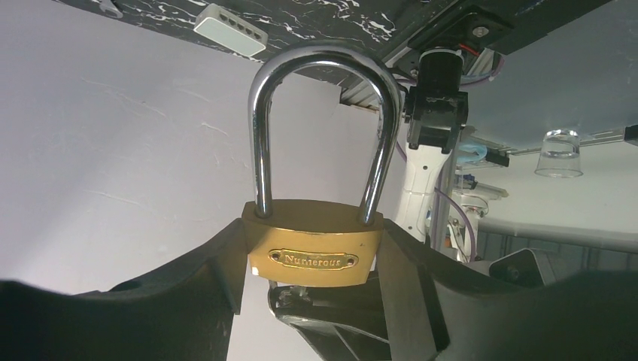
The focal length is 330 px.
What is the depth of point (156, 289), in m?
0.070
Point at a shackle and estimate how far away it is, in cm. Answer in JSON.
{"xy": [322, 53], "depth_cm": 9.1}
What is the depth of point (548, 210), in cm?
230.1
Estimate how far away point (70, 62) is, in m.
0.618
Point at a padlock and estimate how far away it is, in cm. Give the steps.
Pixel: (313, 238)
Endpoints: (253, 158), (386, 169)
Apparent span = sqrt((386 - 253)^2 + (169 - 158)^2) = 133 px
Real span: about 4.9 cm
Distance = focal length * real span / apparent span = 330 * 4.9 / 133 = 12.2 cm
